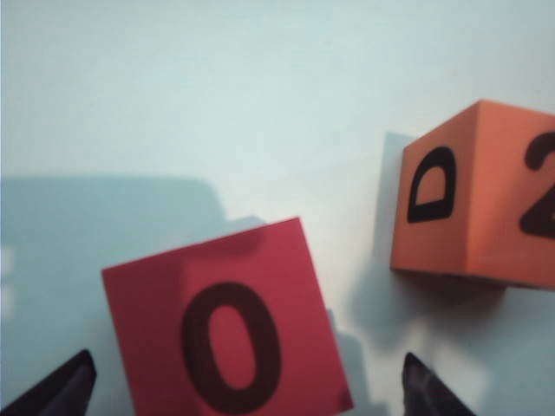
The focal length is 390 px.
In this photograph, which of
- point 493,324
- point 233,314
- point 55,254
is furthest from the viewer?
point 493,324

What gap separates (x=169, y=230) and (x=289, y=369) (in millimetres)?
73

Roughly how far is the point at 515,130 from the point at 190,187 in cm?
10.9

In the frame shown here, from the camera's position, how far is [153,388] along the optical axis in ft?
0.30

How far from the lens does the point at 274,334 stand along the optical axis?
0.10 meters

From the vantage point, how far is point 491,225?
4.33 inches

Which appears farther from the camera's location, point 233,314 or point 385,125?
point 385,125

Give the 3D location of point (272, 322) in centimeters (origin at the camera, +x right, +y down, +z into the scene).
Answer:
(-0.3, 2.8, 9.8)

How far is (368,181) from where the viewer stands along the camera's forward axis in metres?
0.16

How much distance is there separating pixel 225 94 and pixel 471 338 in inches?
5.40

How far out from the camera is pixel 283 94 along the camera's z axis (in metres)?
0.16

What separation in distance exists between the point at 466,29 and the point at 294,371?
162mm

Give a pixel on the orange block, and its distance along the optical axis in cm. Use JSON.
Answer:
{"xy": [473, 204], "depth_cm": 11.1}

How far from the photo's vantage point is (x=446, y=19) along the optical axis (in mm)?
174

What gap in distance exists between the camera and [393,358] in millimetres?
152

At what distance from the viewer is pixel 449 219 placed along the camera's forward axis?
0.391ft

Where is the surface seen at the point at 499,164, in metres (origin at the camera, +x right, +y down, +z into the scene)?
(0.061, -0.013, 0.113)

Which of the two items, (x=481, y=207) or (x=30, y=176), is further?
(x=30, y=176)
